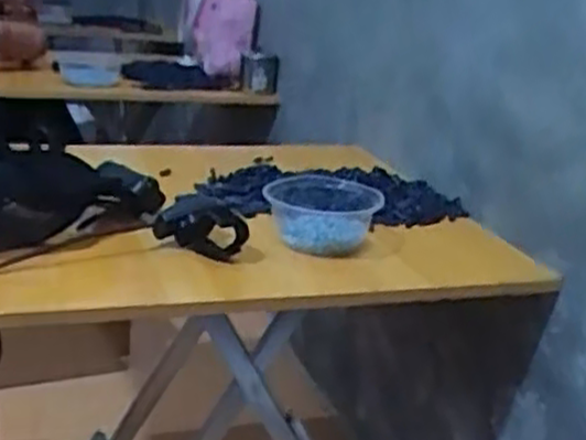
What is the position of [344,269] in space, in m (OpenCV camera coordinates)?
(0.055, 0.053, 0.893)

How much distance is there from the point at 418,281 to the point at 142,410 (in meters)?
0.582

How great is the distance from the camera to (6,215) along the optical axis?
871 mm

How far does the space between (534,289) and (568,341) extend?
0.216ft

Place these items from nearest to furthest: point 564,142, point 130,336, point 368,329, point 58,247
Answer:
point 58,247, point 564,142, point 368,329, point 130,336

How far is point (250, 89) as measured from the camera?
184.2 cm

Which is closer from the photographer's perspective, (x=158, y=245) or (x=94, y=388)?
(x=158, y=245)

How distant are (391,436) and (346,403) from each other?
105 mm

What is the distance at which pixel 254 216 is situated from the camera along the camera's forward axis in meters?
1.018

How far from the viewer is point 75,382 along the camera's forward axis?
1.576 meters

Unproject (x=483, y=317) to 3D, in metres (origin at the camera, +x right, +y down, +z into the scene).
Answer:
(0.286, 0.146, 1.244)

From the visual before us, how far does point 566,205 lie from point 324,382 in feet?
1.957

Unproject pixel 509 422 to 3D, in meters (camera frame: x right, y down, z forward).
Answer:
(0.259, 0.242, 0.987)

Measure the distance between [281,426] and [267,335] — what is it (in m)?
0.155

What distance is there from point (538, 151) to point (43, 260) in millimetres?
598

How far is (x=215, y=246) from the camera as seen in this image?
90.1cm

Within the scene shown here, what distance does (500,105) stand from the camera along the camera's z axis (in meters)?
1.159

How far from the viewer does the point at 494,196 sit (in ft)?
3.734

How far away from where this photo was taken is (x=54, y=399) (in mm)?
1543

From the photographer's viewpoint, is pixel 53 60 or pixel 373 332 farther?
pixel 53 60

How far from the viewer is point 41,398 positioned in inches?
60.41

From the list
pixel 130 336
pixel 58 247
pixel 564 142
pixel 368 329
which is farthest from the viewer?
pixel 130 336

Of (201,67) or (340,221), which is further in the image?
(201,67)
